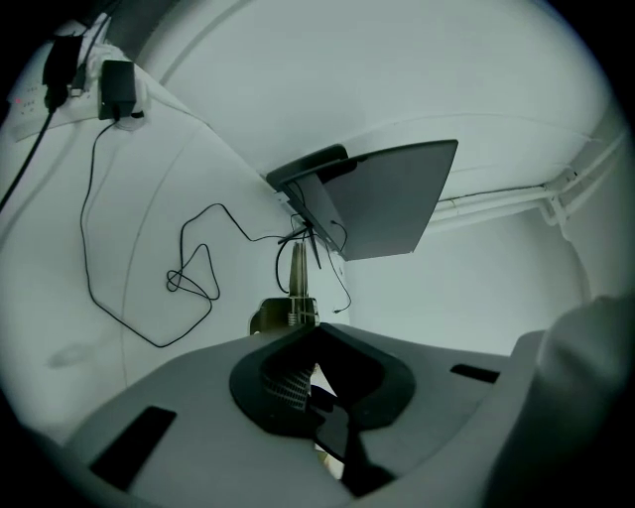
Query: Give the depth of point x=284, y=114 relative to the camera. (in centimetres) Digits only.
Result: 31.5
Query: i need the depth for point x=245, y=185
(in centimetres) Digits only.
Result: 34.7
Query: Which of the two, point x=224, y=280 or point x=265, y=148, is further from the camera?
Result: point x=265, y=148
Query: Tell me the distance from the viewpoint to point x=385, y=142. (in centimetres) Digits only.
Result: 41.3
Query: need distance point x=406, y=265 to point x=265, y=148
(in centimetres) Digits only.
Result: 117.3
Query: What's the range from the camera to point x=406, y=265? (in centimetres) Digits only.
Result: 107.2
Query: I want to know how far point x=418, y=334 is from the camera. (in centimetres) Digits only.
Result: 91.1
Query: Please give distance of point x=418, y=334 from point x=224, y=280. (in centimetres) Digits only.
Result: 126.9
